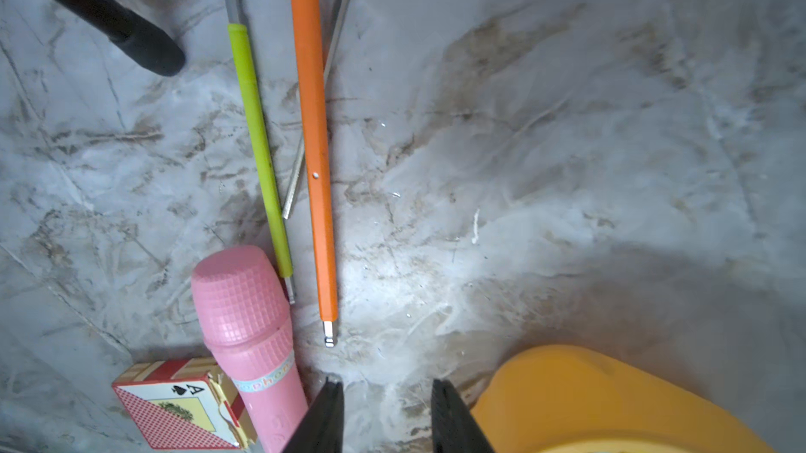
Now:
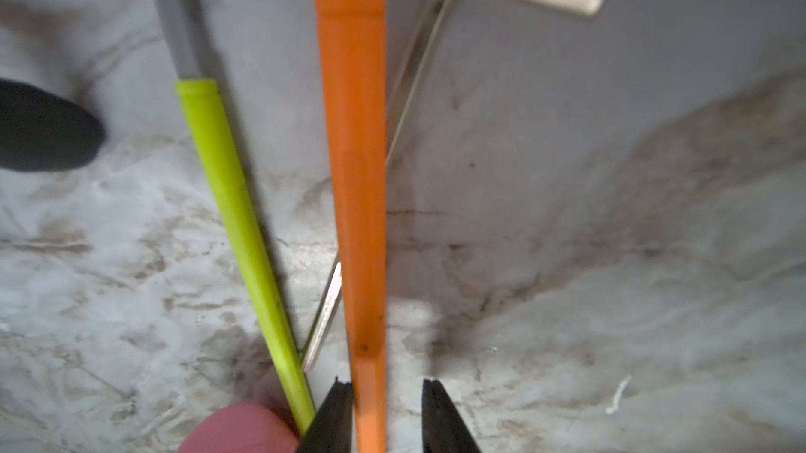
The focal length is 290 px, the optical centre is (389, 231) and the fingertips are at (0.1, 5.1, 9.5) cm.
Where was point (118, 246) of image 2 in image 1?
[179, 134]
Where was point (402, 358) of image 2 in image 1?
[345, 208]
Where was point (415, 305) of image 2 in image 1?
[349, 164]
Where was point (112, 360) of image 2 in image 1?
[158, 230]
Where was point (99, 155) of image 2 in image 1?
[180, 73]
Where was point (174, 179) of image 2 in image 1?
[218, 86]
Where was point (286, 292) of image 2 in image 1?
[275, 160]
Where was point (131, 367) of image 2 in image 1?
[170, 236]
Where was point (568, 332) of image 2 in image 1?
[436, 176]
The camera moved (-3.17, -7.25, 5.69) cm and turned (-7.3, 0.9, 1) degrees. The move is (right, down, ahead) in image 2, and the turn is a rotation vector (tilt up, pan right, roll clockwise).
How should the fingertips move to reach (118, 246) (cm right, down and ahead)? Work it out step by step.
In image 1: (179, 134)
Lens distortion: small, but non-square pixels can throw off triangulation
Estimated depth ≈ 9.4 cm
Right of the camera = (x - centre x) × depth / focal length = (118 - 389) × 9.4 / 290 = -8.8 cm
Down from the camera = (y - centre y) × depth / focal length = (246 - 231) × 9.4 / 290 = 0.5 cm
Offset = (right, down, depth) - fingertips = (-8.8, 0.5, 9.4) - (0.1, 5.1, 9.5) = (-8.9, -4.6, -0.1) cm
Between the fingers? no
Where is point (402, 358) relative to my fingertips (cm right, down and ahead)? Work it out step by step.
In image 1: (345, 208)
Lens distortion: small
Corrected for the turn = (345, 208) rotated by (7.3, -0.9, -1) degrees = (339, 171)
Parallax in y = 171 - 358 = -187 px
Pixels from centre = 171 - 231 = -60 px
Depth = (focal length × move down - pixels from centre × move ahead) / parallax = (290 × (-7.25) - (-60) × 5.69) / (-187) = (-2102.5 - (-341.4)) / (-187) = -1761.1 / (-187) = 9.4 cm
Right of the camera ≈ 0.4 cm
Down from the camera ≈ 3.9 cm
Offset = (right, down, depth) - fingertips = (0.4, 3.9, 9.4) - (0.1, 5.1, 9.5) = (0.3, -1.2, -0.1) cm
Between the fingers? maybe
